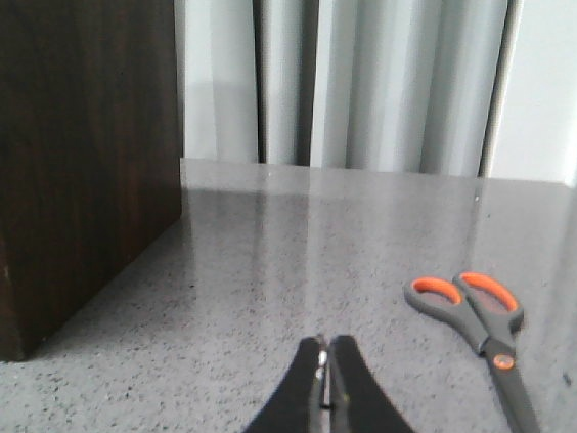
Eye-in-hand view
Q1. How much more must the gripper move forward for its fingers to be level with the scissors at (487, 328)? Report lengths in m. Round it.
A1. Approximately 0.18 m.

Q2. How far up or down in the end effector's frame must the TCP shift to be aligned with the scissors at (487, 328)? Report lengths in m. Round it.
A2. Down: 0.10 m.

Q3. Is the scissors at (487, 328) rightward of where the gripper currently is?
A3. yes

